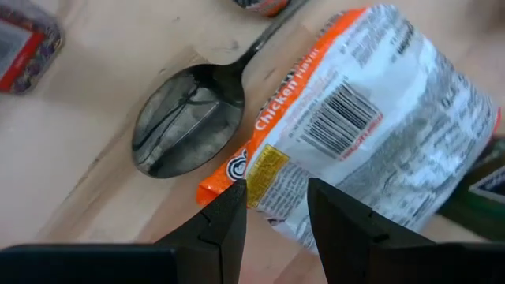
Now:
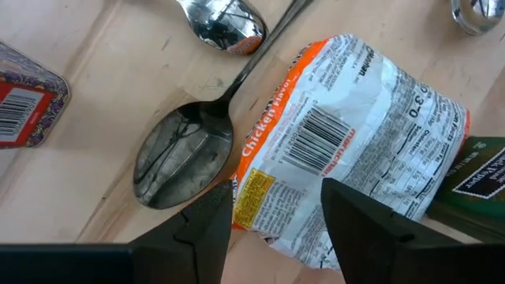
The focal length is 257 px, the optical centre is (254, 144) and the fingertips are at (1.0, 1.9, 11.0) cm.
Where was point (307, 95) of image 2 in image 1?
[336, 69]
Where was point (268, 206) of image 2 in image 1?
[278, 187]
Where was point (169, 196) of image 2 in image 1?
[170, 165]
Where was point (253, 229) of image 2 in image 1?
[258, 209]
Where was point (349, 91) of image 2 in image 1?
[384, 70]
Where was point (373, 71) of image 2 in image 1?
[412, 50]
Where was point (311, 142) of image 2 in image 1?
[334, 122]
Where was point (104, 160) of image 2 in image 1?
[99, 119]
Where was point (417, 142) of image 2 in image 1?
[443, 134]
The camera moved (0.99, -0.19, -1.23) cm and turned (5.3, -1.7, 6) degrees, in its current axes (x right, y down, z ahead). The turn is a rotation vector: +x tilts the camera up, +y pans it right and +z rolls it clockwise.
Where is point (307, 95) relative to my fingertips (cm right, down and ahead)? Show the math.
Same point in image 1: (336, 69)
Lens distortion: small
With the camera's turn undone = (336, 69) rotated by (-5.3, 1.7, -6) degrees = (335, 85)
Disparity in x = 335 - 307 = 28 px
Pixels from centre = 335 - 254 = 81 px
Depth = (focal length * move right - pixels from centre * move ahead) / disparity = (257 * 0.99 - 81 * (-1.23)) / 28 = (254.43 - (-99.63)) / 28 = 354.06 / 28 = 12.6 cm
Right of the camera = (x - centre x) * depth / focal length = (307 - 254) * 12.6 / 257 = 2.6 cm
Down from the camera = (y - centre y) * depth / focal length = (95 - 144) * 12.6 / 257 = -2.4 cm
Offset = (right, down, depth) - fingertips = (2.6, -2.4, 12.6) - (1.0, 1.9, 11.0) = (1.6, -4.3, 1.6) cm
Between the fingers? no
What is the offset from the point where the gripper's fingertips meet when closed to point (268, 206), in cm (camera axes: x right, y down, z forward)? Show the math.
Same point in image 1: (278, 187)
Lens distortion: small
With the camera's turn undone = (278, 187) rotated by (-5.3, 1.7, -6) degrees = (292, 209)
Disparity in x = 292 - 268 = 24 px
Pixels from centre = 292 - 254 = 38 px
Depth = (focal length * move right - pixels from centre * move ahead) / disparity = (257 * 0.99 - 38 * (-1.23)) / 24 = (254.43 - (-46.74)) / 24 = 301.17 / 24 = 12.5 cm
Right of the camera = (x - centre x) * depth / focal length = (268 - 254) * 12.5 / 257 = 0.7 cm
Down from the camera = (y - centre y) * depth / focal length = (206 - 144) * 12.5 / 257 = 3.0 cm
Offset = (right, down, depth) - fingertips = (0.7, 3.0, 12.5) - (1.0, 1.9, 11.0) = (-0.3, 1.1, 1.5) cm
Between the fingers? maybe
